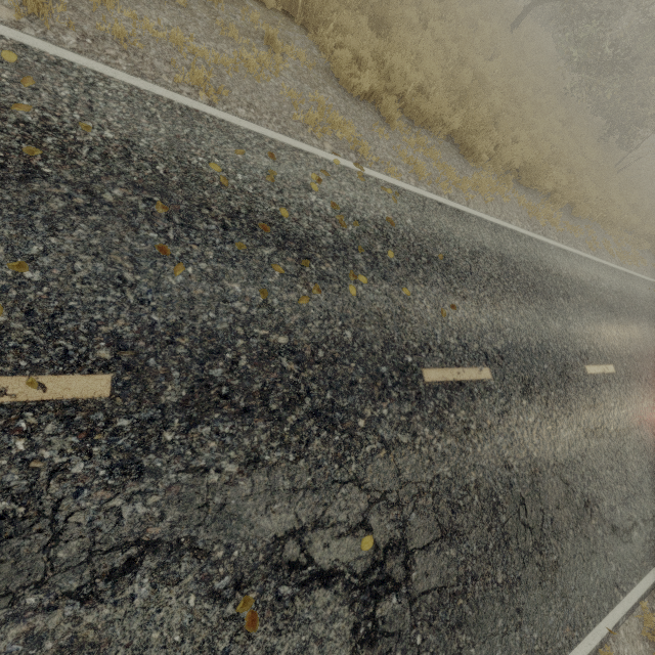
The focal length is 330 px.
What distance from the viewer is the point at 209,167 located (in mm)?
3865

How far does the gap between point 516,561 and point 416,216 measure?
17.3 ft

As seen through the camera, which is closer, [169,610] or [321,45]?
[169,610]

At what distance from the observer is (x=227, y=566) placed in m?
2.52

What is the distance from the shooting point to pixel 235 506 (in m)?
2.69

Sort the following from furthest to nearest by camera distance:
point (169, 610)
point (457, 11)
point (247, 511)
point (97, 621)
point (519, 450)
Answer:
point (457, 11), point (519, 450), point (247, 511), point (169, 610), point (97, 621)

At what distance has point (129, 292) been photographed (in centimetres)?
286

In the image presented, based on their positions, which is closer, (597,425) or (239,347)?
(239,347)

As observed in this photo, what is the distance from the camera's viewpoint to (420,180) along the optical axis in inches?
267

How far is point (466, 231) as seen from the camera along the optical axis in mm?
6613

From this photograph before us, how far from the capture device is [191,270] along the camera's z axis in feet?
10.6

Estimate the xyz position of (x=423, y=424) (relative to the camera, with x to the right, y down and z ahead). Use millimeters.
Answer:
(1185, 1197, 4055)

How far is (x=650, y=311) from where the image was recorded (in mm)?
11328

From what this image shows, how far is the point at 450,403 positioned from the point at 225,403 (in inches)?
119

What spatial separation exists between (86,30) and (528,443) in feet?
26.6

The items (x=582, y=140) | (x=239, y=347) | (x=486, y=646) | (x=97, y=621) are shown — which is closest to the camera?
(x=97, y=621)

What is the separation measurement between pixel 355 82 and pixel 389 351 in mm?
5569

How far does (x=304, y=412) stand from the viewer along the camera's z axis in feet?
10.8

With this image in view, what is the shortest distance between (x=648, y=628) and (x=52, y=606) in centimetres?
804

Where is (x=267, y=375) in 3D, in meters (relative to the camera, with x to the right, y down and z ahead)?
(-0.59, 0.47, 3.23)

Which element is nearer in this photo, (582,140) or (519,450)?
(519,450)

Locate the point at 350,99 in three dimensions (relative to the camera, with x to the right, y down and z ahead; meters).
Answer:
(0.46, -4.56, 6.55)

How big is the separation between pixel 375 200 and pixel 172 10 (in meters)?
4.05
